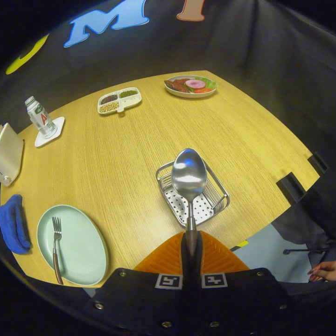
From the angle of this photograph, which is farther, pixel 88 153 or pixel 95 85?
pixel 95 85

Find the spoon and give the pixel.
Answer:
(189, 175)

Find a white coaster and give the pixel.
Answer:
(58, 125)

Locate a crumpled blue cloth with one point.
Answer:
[13, 224]

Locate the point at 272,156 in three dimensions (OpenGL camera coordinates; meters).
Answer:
(0.261, 0.035, -0.312)

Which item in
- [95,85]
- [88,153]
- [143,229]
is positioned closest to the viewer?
[143,229]

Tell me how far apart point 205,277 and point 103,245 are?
0.225 metres

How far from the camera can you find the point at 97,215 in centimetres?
27.1

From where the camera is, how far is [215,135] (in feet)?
1.169

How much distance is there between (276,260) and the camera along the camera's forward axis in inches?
26.15

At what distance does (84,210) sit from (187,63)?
784 mm

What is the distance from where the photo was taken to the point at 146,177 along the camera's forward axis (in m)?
0.310

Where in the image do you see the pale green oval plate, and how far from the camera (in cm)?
(83, 242), 23.1 cm

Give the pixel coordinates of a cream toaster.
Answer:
(5, 155)

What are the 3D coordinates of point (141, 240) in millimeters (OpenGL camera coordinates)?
(-54, -150, -243)

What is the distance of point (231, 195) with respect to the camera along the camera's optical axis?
0.271m

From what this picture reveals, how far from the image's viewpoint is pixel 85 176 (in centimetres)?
31.8

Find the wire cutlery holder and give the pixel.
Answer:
(213, 196)

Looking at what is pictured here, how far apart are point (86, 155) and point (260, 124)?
503mm

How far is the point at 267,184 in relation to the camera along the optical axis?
27.5cm

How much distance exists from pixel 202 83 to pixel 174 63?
242mm

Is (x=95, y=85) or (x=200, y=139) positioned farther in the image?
(x=95, y=85)

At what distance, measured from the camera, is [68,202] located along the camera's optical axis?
0.935 feet
